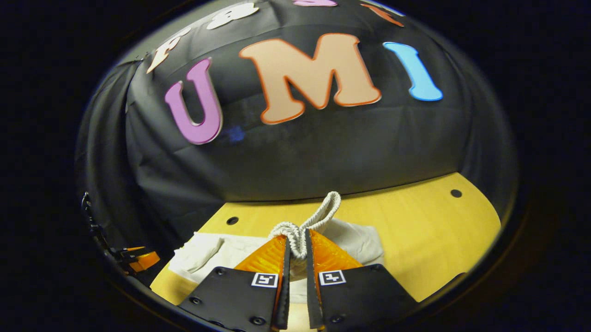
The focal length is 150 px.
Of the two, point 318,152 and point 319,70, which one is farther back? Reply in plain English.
Between point 318,152 and point 319,70, the one lying at greater depth is point 318,152.
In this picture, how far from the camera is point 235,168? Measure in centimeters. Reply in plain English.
As far as I can tell, point 235,168 is 50.0 cm from the camera.
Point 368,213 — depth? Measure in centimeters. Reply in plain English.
The distance between the camera and point 368,213 comes out to 40.0 cm.
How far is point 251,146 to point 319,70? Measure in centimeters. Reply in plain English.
distance from point 251,146 to point 319,70 is roughly 33.2 cm
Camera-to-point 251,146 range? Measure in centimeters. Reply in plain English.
The distance between the camera and point 251,146 comes out to 45.0 cm.
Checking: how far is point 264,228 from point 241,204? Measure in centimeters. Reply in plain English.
The vector from point 264,228 to point 241,204 has a length of 22.1 cm.
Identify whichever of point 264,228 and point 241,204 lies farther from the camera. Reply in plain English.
Out of point 264,228 and point 241,204, the one further from the camera is point 241,204.
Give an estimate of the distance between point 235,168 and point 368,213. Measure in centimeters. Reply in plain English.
Straight-line distance, point 235,168 to point 368,213: 47.9 cm.
